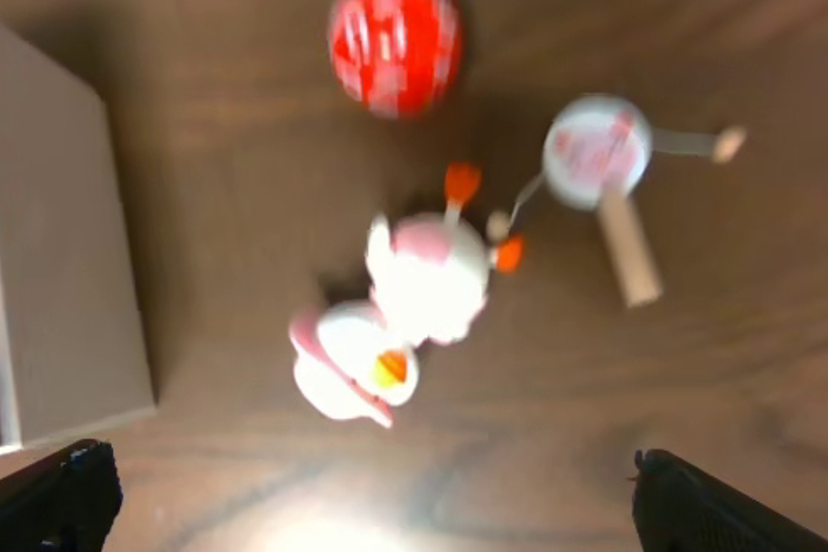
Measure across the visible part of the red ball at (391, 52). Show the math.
Real size ≈ 6.0 cm
Edge pixels: (330, 52), (462, 52)
Size in pixels = 462 - 330 = 132 px
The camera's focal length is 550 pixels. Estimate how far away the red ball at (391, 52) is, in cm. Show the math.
Depth = focal length · real size / size in pixels = 550 · 6.0 / 132 = 25.0 cm
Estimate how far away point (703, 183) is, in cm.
27.2
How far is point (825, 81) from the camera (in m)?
0.27
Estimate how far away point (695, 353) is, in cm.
26.6
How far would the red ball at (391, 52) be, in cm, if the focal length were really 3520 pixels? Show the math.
Depth = focal length · real size / size in pixels = 3520 · 6.0 / 132 = 160.0 cm
